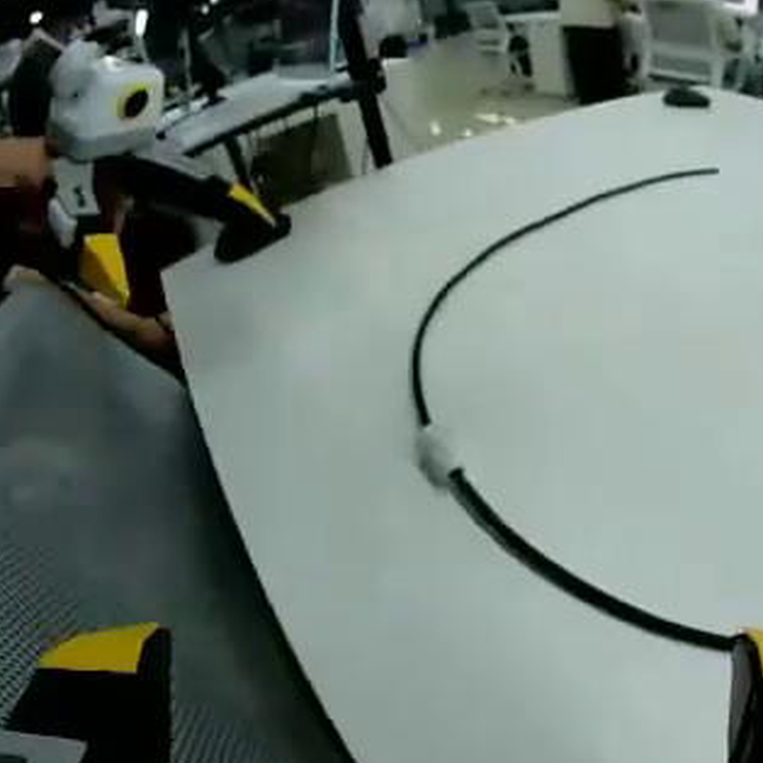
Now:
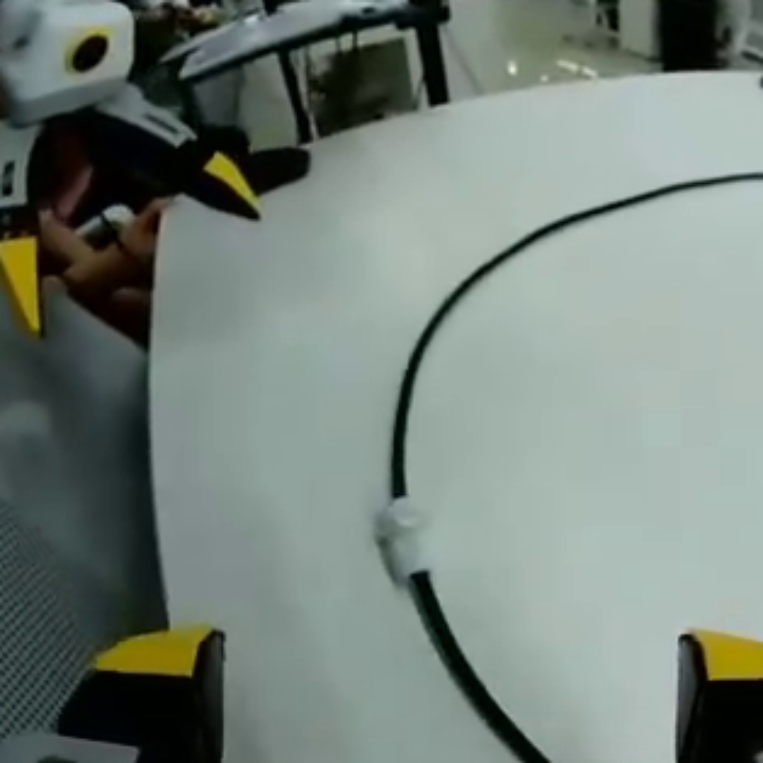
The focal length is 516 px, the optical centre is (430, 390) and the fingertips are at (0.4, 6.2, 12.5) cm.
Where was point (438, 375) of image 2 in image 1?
[437, 349]
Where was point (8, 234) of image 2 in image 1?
[91, 232]
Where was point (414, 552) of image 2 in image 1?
[448, 457]
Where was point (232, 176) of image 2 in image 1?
[251, 201]
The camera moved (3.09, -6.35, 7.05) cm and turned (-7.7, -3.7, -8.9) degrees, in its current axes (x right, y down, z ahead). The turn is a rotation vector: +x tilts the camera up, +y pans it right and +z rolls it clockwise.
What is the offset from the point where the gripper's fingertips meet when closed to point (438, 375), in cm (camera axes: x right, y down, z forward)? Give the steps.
Match in image 1: (437, 349)
Lens distortion: small
Corrected for the turn = (437, 349) rotated by (7.7, 3.7, 8.9) degrees = (483, 282)
Disparity in y = 282 − 375 = -93 px
Pixels from centre = 282 − 390 = -108 px
Depth = (focal length × move down − pixels from centre × move ahead) ÷ disparity = (516 × (-6.35) − (-108) × 7.05) ÷ (-93) = (-3276.6 − (-761.4)) ÷ (-93) = -2515.2 ÷ (-93) = 27.0 cm
Right of the camera = (x − centre x) × depth ÷ focal length = (438 − 430) × 27.0 ÷ 516 = 0.4 cm
Down from the camera = (y − centre y) × depth ÷ focal length = (375 − 390) × 27.0 ÷ 516 = -0.8 cm
Offset = (right, down, depth) − fingertips = (0.4, -0.8, 27.0) − (0.4, 6.2, 12.5) = (0.0, -7.0, 14.5) cm
Between the fingers? no
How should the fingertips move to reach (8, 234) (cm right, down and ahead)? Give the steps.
Match in image 1: (91, 232)
Lens distortion: too large to triangulate
Depth ≈ 17.1 cm
Right of the camera ≈ -19.5 cm
Down from the camera ≈ -7.2 cm
Offset = (right, down, depth) − fingertips = (-19.5, -7.2, 17.1) − (0.4, 6.2, 12.5) = (-19.9, -13.4, 4.6) cm
Between the fingers? no
